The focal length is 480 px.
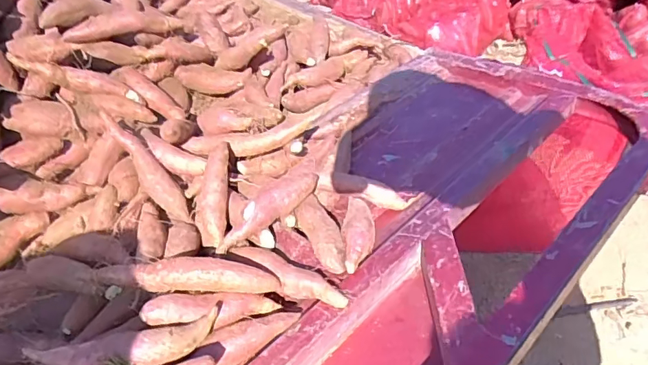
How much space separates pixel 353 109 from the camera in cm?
87.2

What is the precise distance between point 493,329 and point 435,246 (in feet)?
0.41

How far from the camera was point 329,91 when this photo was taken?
0.96 m

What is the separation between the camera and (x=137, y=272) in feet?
1.70

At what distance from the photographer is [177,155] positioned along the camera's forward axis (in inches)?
27.12

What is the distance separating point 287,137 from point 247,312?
0.28 meters

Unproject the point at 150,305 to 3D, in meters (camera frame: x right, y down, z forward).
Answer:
(-0.178, 0.127, 0.495)

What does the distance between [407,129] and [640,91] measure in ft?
1.49

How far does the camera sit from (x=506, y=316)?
0.50 metres

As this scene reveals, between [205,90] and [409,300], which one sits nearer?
[409,300]

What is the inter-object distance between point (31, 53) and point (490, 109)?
784mm

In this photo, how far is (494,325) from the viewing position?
496 mm

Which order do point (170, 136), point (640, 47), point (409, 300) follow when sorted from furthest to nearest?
point (640, 47)
point (170, 136)
point (409, 300)

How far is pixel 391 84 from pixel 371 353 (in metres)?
0.59

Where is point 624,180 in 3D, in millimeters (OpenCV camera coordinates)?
(408, -3, 651)

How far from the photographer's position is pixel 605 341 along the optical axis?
4.488 ft

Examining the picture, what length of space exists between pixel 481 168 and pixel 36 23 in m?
0.78

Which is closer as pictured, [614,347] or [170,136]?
[170,136]

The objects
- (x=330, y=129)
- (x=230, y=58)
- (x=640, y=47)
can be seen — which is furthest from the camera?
(x=640, y=47)

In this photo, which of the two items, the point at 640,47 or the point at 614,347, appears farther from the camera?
the point at 640,47

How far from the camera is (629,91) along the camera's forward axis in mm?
895

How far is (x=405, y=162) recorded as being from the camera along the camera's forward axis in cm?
78.2

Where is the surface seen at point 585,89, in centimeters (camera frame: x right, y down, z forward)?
(46.3, -16.4, 85.1)
